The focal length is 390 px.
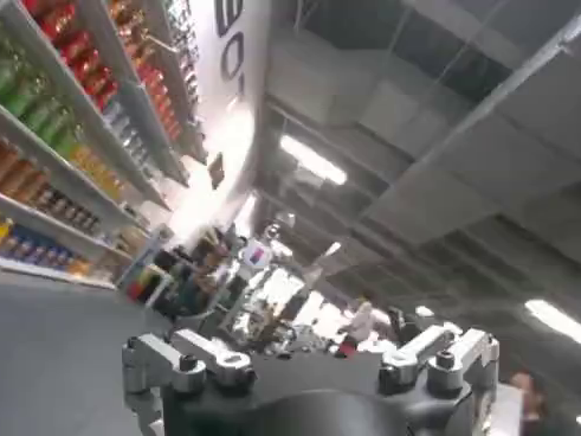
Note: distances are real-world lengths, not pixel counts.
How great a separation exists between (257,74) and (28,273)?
12.394ft

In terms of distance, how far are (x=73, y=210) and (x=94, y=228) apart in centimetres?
66.4

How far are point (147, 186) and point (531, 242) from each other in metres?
5.154

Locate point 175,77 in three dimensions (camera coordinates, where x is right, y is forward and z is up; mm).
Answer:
(-780, 2659, 948)

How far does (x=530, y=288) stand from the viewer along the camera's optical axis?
6.360 m

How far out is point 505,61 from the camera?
135.09 inches

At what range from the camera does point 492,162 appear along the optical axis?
12.741 feet

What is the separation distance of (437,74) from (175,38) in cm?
304.1

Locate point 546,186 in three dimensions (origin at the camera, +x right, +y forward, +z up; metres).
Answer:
(2.410, 3.694, 0.295)

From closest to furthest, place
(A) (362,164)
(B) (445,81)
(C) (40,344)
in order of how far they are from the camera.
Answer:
(C) (40,344) → (B) (445,81) → (A) (362,164)

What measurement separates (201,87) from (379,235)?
493.7 cm

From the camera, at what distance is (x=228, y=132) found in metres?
5.489

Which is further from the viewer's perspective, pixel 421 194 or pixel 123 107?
pixel 421 194

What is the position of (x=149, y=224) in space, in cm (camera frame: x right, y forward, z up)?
(-161.4, 446.3, -7.6)

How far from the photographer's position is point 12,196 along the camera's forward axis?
1.872 metres

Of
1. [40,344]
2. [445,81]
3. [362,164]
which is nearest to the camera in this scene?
[40,344]

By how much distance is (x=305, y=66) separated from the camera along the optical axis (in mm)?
4923

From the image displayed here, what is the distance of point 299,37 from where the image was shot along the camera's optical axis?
4.841 meters

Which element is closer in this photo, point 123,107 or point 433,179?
point 123,107

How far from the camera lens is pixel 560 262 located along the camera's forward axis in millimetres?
5445

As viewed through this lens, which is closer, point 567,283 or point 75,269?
point 75,269

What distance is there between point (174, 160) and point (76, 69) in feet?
5.772

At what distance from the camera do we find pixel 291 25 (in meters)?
4.884
